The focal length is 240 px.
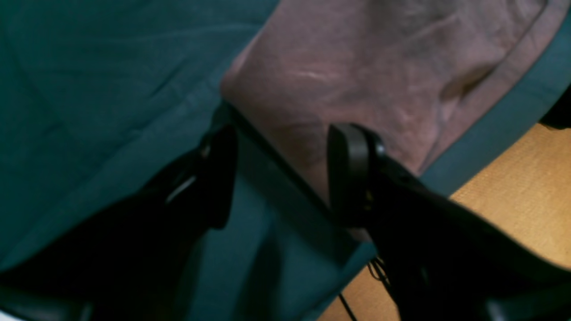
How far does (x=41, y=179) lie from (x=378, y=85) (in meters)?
0.22

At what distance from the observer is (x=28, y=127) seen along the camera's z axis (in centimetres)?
15.7

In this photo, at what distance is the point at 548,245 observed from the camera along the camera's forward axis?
0.96m

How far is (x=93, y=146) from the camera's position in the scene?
15.7 centimetres

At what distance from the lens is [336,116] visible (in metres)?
0.12

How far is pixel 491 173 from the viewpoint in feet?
3.09

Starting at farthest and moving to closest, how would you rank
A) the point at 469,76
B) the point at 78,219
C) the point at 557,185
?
the point at 557,185
the point at 78,219
the point at 469,76

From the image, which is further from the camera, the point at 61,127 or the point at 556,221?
the point at 556,221

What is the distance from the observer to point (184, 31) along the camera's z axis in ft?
0.49

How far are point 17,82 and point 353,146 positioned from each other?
0.22 metres

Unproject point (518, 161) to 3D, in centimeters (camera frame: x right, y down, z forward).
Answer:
(89.3, -0.8, 93.8)

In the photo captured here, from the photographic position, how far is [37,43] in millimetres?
153

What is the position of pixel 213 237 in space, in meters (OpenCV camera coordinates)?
(-0.050, 0.049, 0.159)

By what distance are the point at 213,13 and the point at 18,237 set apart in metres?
0.20

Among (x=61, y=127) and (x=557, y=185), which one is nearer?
(x=61, y=127)

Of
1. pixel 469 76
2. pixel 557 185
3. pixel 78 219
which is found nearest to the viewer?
pixel 469 76

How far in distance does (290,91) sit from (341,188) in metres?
0.06

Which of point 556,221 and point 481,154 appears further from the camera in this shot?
point 556,221

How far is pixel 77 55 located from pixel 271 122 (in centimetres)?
13.8

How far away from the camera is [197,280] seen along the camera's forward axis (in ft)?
0.53

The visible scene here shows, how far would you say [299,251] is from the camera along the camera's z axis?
158 mm

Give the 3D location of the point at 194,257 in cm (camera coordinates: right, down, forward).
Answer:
(-6.3, 6.2, 15.9)

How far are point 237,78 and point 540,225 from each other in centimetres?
135.5
